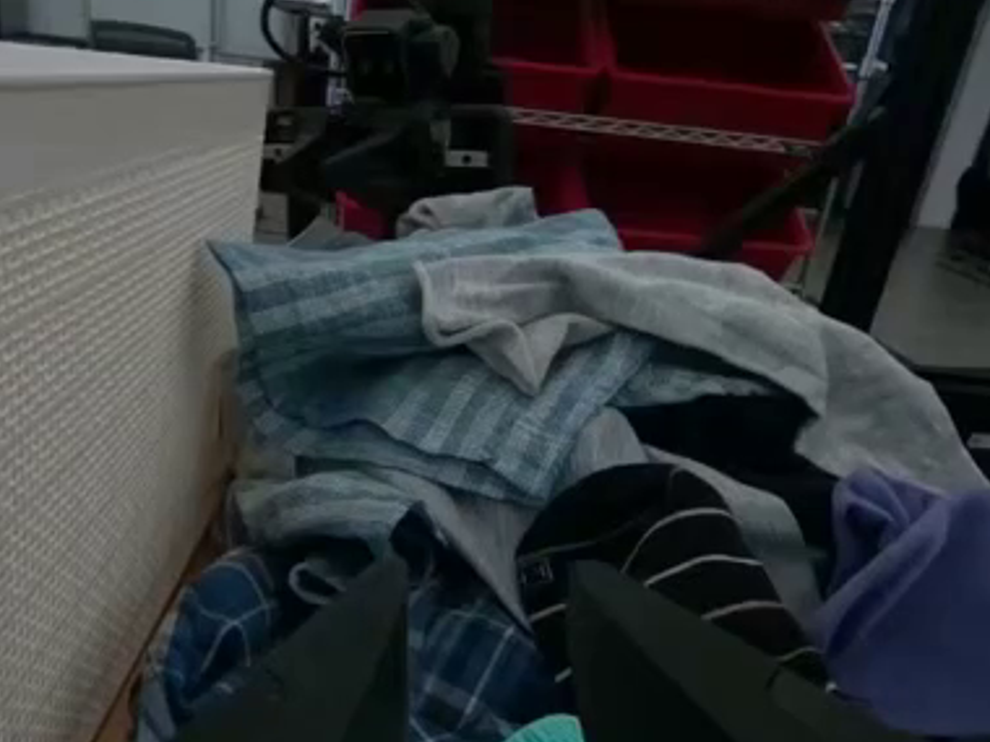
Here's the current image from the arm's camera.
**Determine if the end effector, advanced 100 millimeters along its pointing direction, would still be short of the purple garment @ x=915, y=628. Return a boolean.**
True

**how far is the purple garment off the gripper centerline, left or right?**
Right: 159 millimeters

